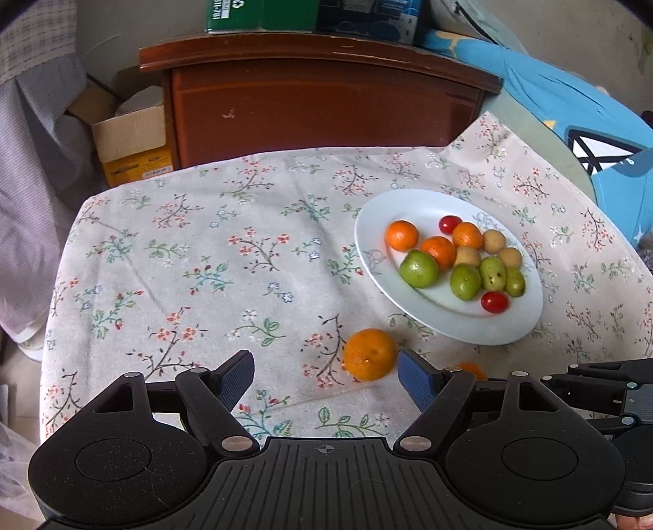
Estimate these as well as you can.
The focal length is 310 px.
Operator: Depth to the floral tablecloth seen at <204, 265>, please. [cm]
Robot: Approx. 24.4 cm.
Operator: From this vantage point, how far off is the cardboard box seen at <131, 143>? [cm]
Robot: Approx. 36.7 cm.
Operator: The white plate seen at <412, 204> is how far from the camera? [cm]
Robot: Approx. 32.4 cm.
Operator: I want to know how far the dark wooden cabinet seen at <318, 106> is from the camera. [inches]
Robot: Approx. 12.9 in.
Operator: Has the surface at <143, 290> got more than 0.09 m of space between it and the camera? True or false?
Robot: True.
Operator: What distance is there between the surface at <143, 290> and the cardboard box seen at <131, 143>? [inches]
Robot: Approx. 12.2 in.
